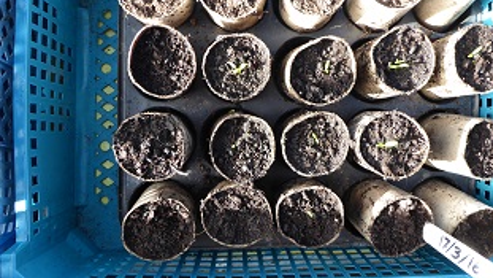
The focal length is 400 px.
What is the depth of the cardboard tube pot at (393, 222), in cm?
33.1
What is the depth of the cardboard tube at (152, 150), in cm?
30.4
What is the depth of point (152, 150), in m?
0.282
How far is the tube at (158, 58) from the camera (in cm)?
30.6
